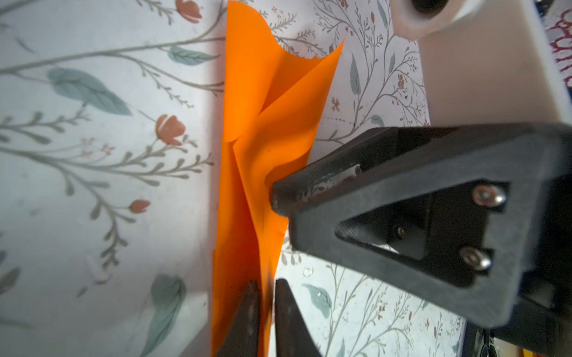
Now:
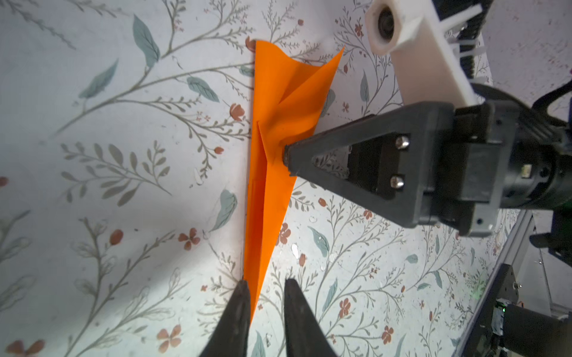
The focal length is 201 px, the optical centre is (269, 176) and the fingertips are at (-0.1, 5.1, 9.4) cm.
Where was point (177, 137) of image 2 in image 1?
[34, 200]
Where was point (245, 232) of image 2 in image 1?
[211, 336]
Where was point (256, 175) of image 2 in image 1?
[231, 233]
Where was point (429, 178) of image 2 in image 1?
[532, 254]
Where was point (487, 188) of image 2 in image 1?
out of view
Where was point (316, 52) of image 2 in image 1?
[292, 26]
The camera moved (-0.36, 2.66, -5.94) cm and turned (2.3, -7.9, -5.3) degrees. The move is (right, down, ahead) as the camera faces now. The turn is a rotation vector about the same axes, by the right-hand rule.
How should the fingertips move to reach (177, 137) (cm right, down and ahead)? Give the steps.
Match in image 1: (34, 200)
Lens distortion: small
With the camera's turn undone = (34, 200) rotated by (-2.3, 7.9, 5.3) degrees = (89, 187)
Parallax in x = 89 - 177 = -88 px
Pixels from centre = 89 - 269 = -180 px
Depth = (focal length * move right - pixels from centre * move ahead) / parallax = (201 * (-0.36) - (-180) * (-5.94)) / (-88) = (-72.36 - 1069.2) / (-88) = -1141.56 / (-88) = 13.0 cm
Right of the camera = (x - centre x) * depth / focal length = (177 - 269) * 13.0 / 201 = -6.0 cm
Down from the camera = (y - centre y) * depth / focal length = (137 - 176) * 13.0 / 201 = -2.5 cm
Offset = (right, down, depth) - fingertips = (-6.0, -2.5, 13.0) - (-0.1, 5.1, 9.4) = (-5.9, -7.6, 3.6) cm
Between the fingers? no
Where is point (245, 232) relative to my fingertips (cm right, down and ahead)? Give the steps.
Match in image 1: (211, 336)
Lens distortion: small
With the camera's turn undone = (211, 336) rotated by (-2.3, 7.9, 5.3) degrees = (224, 339)
Parallax in y = 339 - 232 = 107 px
Pixels from centre = 339 - 176 = 163 px
Depth = (focal length * move down - pixels from centre * move ahead) / parallax = (201 * 2.66 - 163 * (-5.94)) / 107 = (534.66 - (-968.22)) / 107 = 1502.88 / 107 = 14.0 cm
Right of the camera: about -1.6 cm
Down from the camera: about 3.6 cm
Offset = (right, down, depth) - fingertips = (-1.6, 3.6, 14.0) - (-0.1, 5.1, 9.4) = (-1.5, -1.5, 4.6) cm
Between the fingers? no
